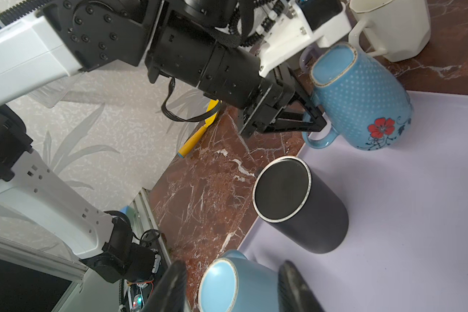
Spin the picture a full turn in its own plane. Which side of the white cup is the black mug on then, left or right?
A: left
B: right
A
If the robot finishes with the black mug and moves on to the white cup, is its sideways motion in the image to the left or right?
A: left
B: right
B
